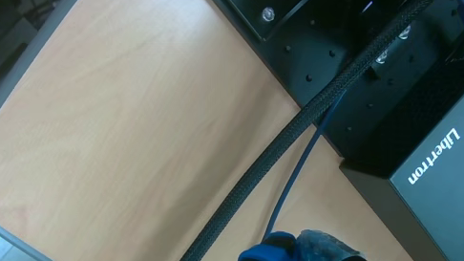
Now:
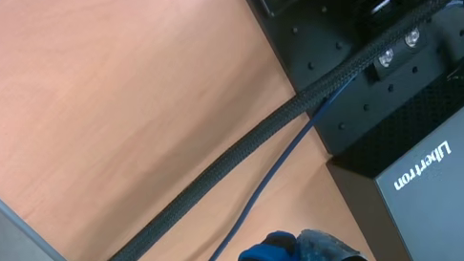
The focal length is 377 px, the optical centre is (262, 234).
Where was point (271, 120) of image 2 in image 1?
[280, 140]
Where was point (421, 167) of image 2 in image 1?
[433, 158]
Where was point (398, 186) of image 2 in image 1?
[413, 181]
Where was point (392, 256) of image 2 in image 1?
[419, 245]
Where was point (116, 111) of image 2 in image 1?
[135, 158]
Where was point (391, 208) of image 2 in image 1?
[410, 203]
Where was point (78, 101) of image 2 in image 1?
[101, 157]
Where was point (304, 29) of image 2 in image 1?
[296, 45]
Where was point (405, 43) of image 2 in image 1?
[397, 37]
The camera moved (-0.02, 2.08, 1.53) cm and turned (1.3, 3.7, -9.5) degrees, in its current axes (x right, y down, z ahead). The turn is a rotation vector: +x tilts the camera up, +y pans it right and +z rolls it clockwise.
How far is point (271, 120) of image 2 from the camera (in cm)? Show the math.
Same point in image 1: (280, 140)
Lens distortion: small
Without the rotation = (280, 140) rotated by (-1.3, -3.7, 9.5) degrees = (270, 151)
Shift in y = 151 - 120 = 31 px
Pixels from centre = 151 - 234 = -83 px
Depth = (focal length × move down - pixels from centre × move ahead) / shift = (377 × 2.08 - (-83) × 1.53) / 31 = (784.16 - (-126.99)) / 31 = 911.15 / 31 = 29.4 cm
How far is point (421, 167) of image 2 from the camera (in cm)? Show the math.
Same point in image 1: (433, 158)
Lens distortion: small
Without the rotation = (433, 158) rotated by (-1.3, -3.7, 9.5) degrees = (413, 195)
Shift in y = 195 - 167 = 28 px
Pixels from centre = 195 - 234 = -39 px
Depth = (focal length × move down - pixels from centre × move ahead) / shift = (377 × 2.08 - (-39) × 1.53) / 28 = (784.16 - (-59.67)) / 28 = 843.83 / 28 = 30.1 cm
